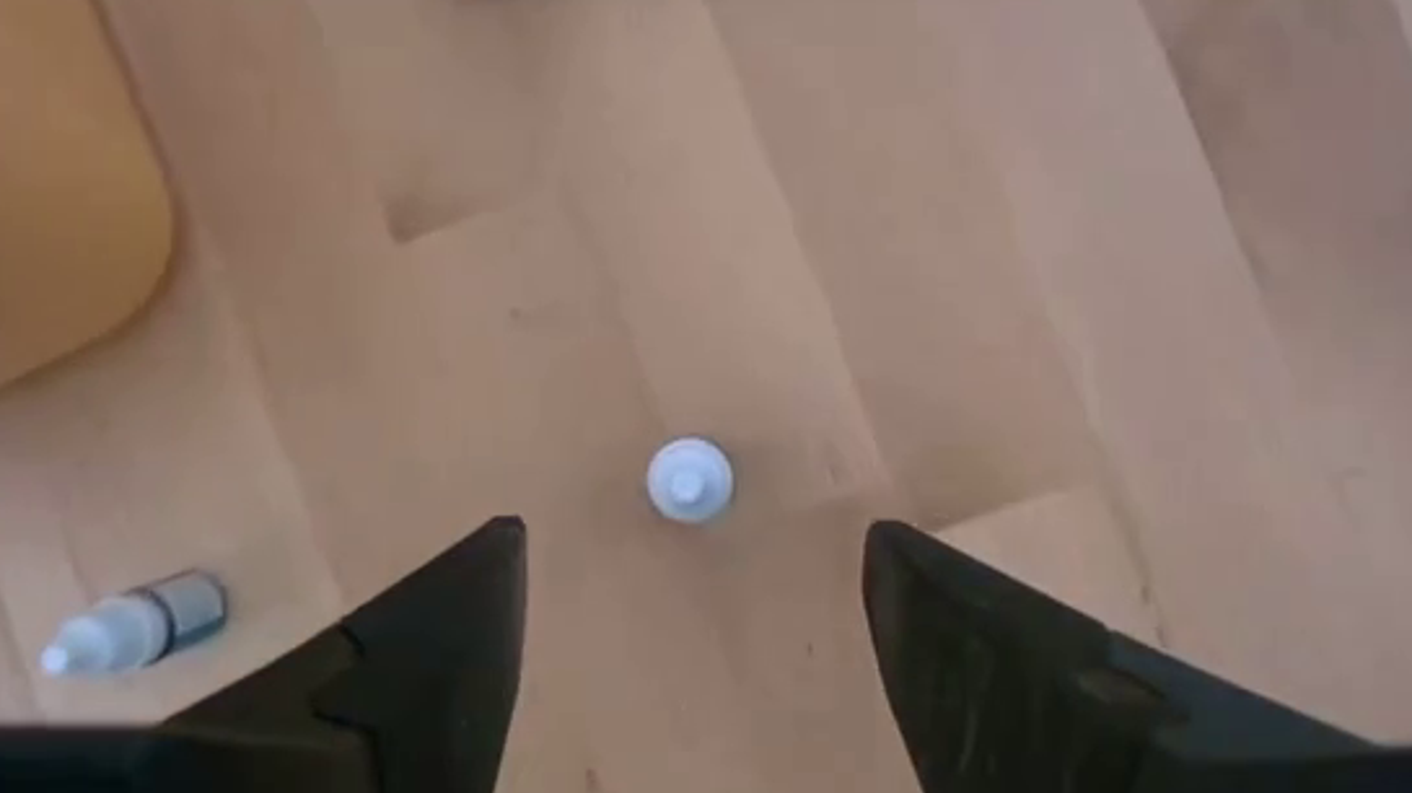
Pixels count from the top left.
The real-world width of the white-capped bottle is close to 1.9 cm.
